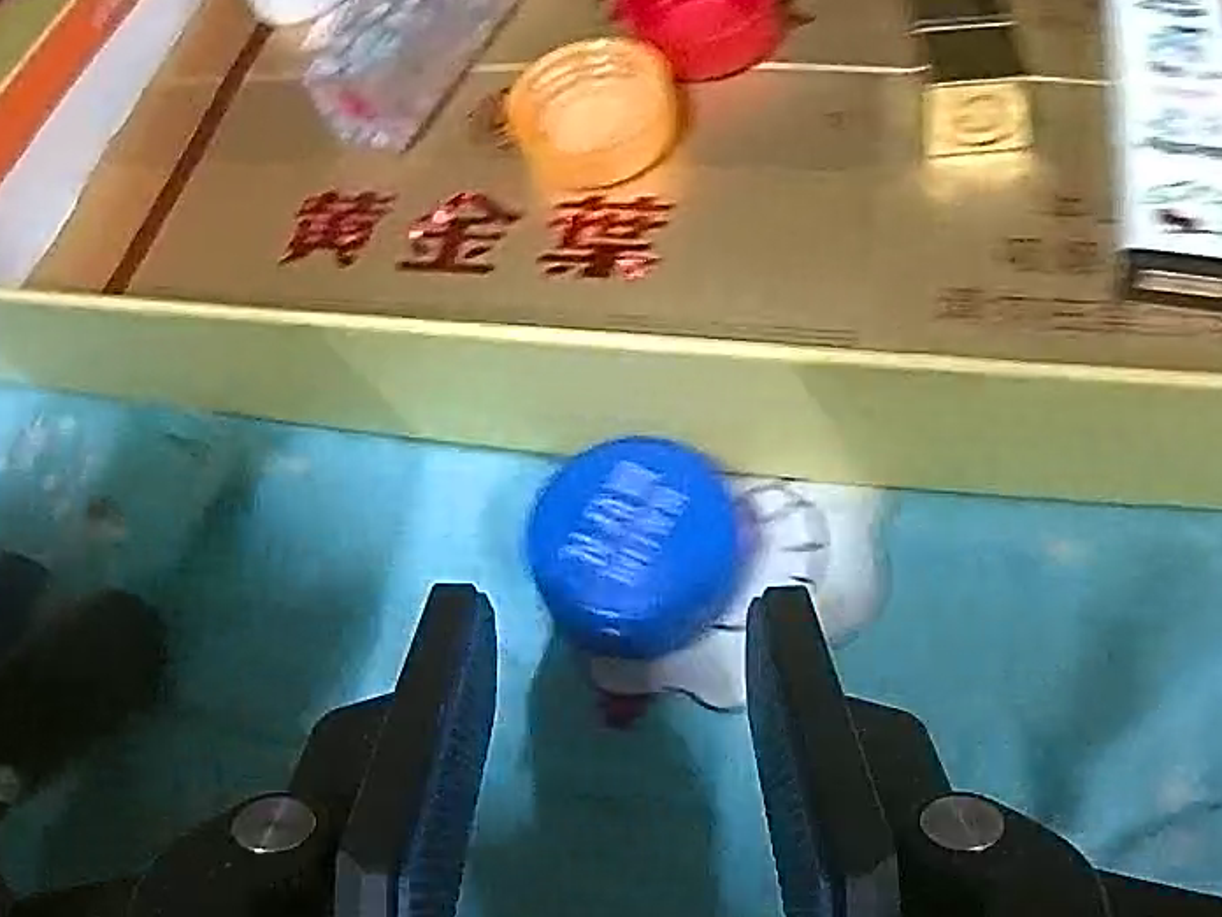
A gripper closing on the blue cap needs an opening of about 1.1 in.
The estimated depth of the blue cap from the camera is 5.6 in.
